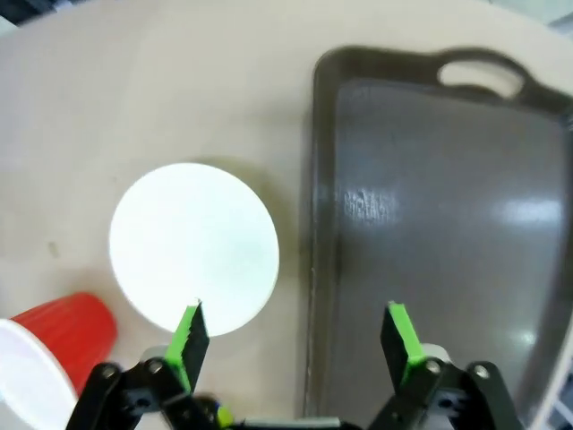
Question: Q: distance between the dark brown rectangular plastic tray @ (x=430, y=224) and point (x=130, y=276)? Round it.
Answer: 9 inches

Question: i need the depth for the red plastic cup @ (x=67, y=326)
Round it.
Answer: 7 inches

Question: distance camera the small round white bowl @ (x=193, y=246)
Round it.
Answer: 8 inches

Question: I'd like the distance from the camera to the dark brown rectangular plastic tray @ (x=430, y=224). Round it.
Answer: 10 inches

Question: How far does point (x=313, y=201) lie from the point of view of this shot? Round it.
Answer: 9 inches

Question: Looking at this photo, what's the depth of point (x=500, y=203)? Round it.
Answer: 9 inches

